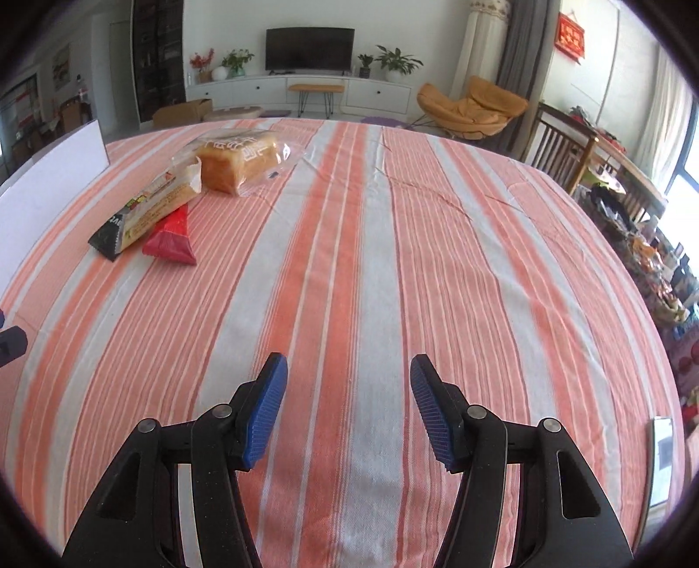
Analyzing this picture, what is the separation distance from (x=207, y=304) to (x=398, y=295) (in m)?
0.123

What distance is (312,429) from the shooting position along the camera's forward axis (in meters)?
0.114

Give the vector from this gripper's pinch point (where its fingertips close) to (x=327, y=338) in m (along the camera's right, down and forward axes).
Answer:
(-0.012, -0.008, 0.018)

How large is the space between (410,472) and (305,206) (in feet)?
0.706

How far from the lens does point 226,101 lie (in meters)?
2.093

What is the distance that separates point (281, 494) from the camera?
0.091 m

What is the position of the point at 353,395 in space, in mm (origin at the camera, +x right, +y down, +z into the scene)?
(4, 54, 128)

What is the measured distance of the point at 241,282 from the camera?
0.550ft

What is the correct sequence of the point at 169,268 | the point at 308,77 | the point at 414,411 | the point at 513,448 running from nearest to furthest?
1. the point at 513,448
2. the point at 414,411
3. the point at 169,268
4. the point at 308,77

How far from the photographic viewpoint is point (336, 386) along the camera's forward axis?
0.426 feet

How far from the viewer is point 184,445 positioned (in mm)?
60

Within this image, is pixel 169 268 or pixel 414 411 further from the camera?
pixel 169 268

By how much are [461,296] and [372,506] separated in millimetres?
144

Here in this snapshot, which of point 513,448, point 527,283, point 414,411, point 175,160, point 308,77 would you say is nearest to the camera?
point 513,448

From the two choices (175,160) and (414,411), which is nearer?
(414,411)

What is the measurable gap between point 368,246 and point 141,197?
0.765ft

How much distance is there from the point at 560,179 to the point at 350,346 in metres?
2.235

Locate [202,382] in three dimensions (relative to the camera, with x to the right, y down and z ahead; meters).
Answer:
(-0.076, 0.050, 0.122)

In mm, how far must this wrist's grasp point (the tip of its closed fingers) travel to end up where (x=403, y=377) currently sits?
33

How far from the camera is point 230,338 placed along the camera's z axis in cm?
14.1

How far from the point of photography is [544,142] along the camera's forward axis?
1.415 m

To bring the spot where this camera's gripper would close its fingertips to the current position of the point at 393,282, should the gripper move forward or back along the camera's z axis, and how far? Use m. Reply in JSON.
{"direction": "forward", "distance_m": 0.050}

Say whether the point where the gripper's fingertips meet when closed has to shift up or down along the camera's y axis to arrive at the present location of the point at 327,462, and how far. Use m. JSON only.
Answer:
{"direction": "down", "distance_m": 0.044}

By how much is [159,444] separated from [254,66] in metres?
3.121

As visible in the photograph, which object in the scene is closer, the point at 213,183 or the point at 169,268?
the point at 169,268

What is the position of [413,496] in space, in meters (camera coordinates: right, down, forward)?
(0.032, 0.097, 0.094)

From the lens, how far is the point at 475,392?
13.1 centimetres
